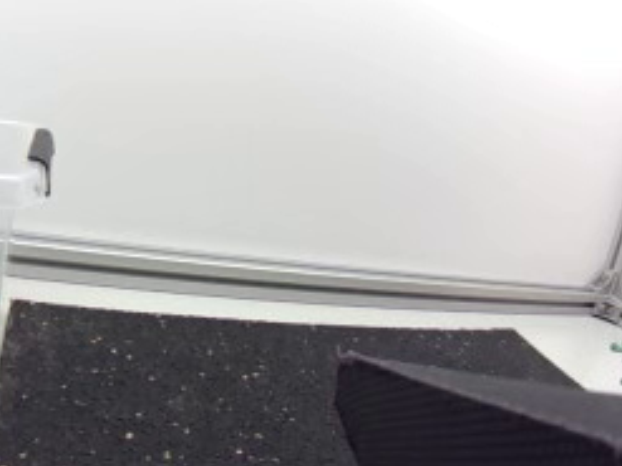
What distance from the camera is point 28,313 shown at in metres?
0.44

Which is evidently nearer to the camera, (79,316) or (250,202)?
(79,316)

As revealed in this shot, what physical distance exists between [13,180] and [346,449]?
290 mm

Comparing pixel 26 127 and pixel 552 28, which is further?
pixel 552 28

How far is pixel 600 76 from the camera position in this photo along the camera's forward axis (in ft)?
2.74

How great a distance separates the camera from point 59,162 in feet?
1.83

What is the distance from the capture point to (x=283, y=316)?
62.7cm

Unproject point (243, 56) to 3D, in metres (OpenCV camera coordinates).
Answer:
(-0.069, -0.192, 0.600)

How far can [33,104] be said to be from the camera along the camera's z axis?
0.53m

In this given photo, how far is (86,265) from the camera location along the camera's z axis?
568 millimetres

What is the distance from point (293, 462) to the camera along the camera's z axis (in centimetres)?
36.4

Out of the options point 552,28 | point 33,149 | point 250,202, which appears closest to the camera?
point 33,149

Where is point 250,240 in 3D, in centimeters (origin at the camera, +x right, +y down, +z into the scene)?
(-7.2, 0.9, 67.8)

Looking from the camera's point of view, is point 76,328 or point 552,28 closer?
point 76,328

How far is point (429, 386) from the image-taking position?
3.20 inches

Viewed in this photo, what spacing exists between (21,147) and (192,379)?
227 mm

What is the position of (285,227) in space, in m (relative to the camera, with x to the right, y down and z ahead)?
(-0.030, -0.006, 0.691)

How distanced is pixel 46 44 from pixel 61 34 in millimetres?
19

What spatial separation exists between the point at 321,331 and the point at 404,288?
7.86 inches

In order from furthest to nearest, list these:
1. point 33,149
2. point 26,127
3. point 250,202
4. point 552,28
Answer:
1. point 552,28
2. point 250,202
3. point 26,127
4. point 33,149

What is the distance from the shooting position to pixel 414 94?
70.1cm

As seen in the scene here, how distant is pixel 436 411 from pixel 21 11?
22.35 inches

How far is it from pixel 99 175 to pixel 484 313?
56.8cm
